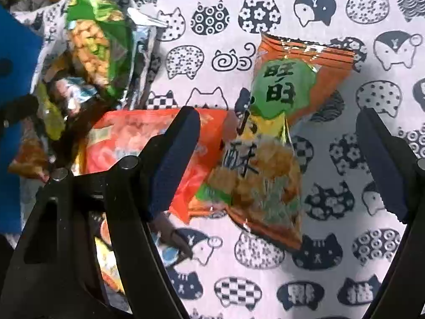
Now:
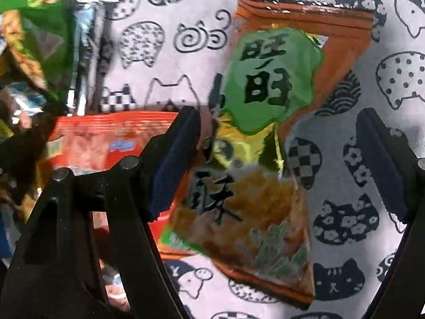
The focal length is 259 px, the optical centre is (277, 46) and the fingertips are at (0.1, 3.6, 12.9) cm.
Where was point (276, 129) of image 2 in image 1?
[285, 117]
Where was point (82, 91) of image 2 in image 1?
[135, 91]
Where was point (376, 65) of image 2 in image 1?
[356, 89]
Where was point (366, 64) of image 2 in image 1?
[348, 88]
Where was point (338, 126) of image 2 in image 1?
[327, 129]
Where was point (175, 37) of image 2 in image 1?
[212, 59]
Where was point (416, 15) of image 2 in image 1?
[389, 54]
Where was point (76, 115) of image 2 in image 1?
[128, 110]
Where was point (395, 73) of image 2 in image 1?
[370, 95]
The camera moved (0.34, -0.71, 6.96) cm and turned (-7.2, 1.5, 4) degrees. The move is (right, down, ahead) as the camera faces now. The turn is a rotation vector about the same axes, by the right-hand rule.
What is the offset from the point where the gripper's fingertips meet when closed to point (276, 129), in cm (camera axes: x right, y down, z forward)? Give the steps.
Match in image 1: (285, 117)
Lens distortion: small
Corrected for the turn = (285, 117) rotated by (7.2, -1.5, -4) degrees = (282, 83)
Parallax in y = 83 - 129 = -46 px
Pixels from centre = 83 - 46 = 37 px
Depth = (focal length * move down - pixels from centre * move ahead) / parallax = (259 * (-0.71) - 37 * 6.96) / (-46) = (-183.89 - 257.52) / (-46) = -441.41 / (-46) = 9.6 cm
Right of the camera = (x - centre x) * depth / focal length = (276 - 277) * 9.6 / 259 = 0.0 cm
Down from the camera = (y - centre y) * depth / focal length = (129 - 46) * 9.6 / 259 = 3.1 cm
From the fingertips = (right, down, depth) - fingertips = (0.0, 3.1, 9.6) - (0.1, 3.6, 12.9) = (-0.1, -0.5, -3.3) cm
Would closing now pinch that exact spot? maybe
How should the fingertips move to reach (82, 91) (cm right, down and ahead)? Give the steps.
Match in image 1: (135, 91)
Lens distortion: too large to triangulate
Depth by eye ~ 14.8 cm
Right of the camera ~ -14.3 cm
Down from the camera ~ 3.3 cm
From the fingertips = (right, down, depth) - fingertips = (-14.3, 3.3, 14.8) - (0.1, 3.6, 12.9) = (-14.4, -0.3, 1.9) cm
Would closing now pinch that exact spot? no
